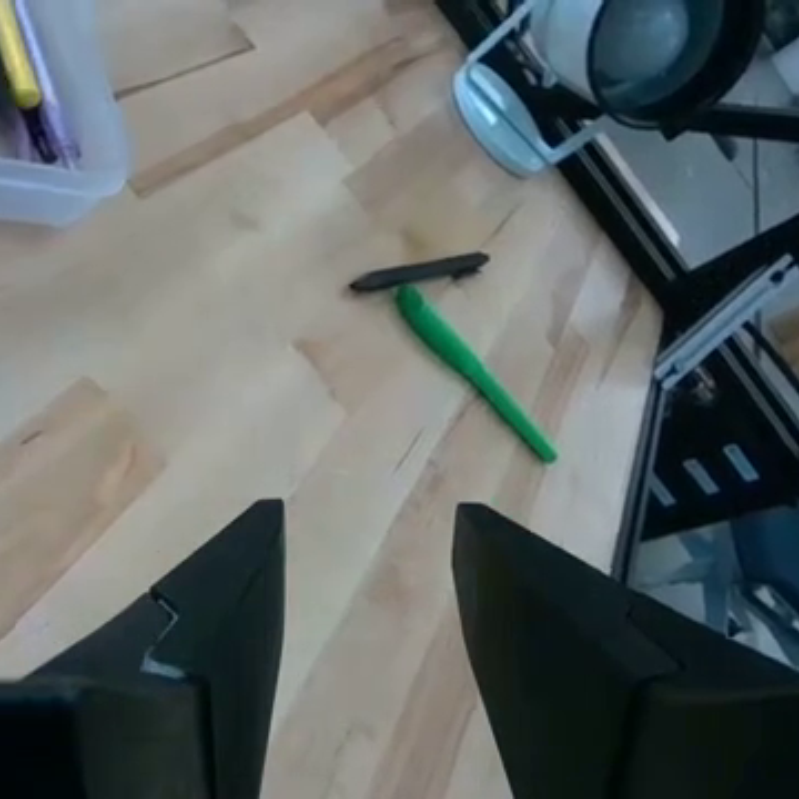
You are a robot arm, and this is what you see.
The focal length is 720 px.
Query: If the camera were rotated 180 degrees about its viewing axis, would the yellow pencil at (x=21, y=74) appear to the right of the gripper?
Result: yes
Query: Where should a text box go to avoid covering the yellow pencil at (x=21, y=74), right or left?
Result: right
